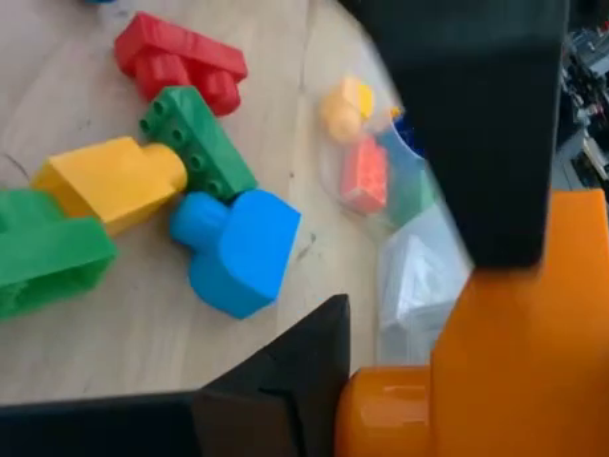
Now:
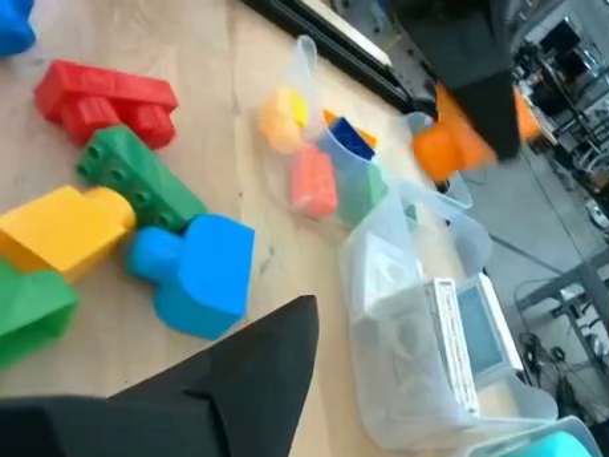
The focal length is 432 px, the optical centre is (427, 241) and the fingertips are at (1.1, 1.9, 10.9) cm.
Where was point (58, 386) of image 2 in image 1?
[79, 339]
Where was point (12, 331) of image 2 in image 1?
[46, 275]
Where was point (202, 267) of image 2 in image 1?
[243, 243]
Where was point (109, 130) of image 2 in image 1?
[177, 89]
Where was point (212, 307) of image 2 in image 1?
[246, 285]
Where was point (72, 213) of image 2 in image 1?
[127, 164]
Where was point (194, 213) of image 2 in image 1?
[244, 186]
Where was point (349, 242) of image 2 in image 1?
[391, 243]
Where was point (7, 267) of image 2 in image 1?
[54, 208]
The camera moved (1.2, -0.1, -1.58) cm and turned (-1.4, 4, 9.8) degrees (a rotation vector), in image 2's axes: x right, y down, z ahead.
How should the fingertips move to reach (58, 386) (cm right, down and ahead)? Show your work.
Same point in image 1: (79, 339)
Lens distortion: small
Corrected for the turn = (79, 339) rotated by (1.4, -4, -9.8) degrees = (52, 397)
Parallax in y = 397 - 386 = 11 px
Pixels from centre = 397 - 241 = 156 px
Depth = (focal length * move down - pixels from centre * move ahead) / parallax = (432 * (-0.1) - 156 * (-1.58)) / 11 = (-43.2 - (-246.48)) / 11 = 203.28 / 11 = 18.5 cm
Right of the camera ~ -16.1 cm
Down from the camera ~ 6.3 cm
Offset = (right, down, depth) - fingertips = (-16.1, 6.3, 18.5) - (1.1, 1.9, 10.9) = (-17.2, 4.4, 7.6) cm
Between the fingers? no
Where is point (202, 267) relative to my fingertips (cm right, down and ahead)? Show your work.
Same point in image 1: (243, 243)
Lens distortion: small
Corrected for the turn = (243, 243) rotated by (1.4, -4, -9.8) degrees = (209, 267)
Parallax in x = 209 - 202 = 7 px, too small to triangulate
Estimated depth ~ 22.6 cm
Right of the camera = (x - centre x) * depth / focal length = (202 - 427) * 22.6 / 432 = -11.8 cm
Down from the camera = (y - centre y) * depth / focal length = (267 - 241) * 22.6 / 432 = 1.4 cm
Offset = (right, down, depth) - fingertips = (-11.8, 1.4, 22.6) - (1.1, 1.9, 10.9) = (-12.9, -0.5, 11.7) cm
Between the fingers? no
